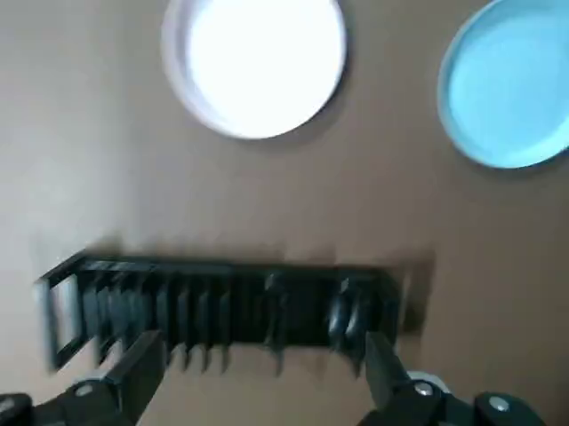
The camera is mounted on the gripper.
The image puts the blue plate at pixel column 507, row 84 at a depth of 38.9 cm.
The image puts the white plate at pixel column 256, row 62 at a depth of 38.0 cm.
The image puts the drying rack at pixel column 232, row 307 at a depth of 43.3 cm.
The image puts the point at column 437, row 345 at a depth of 48.0 cm.
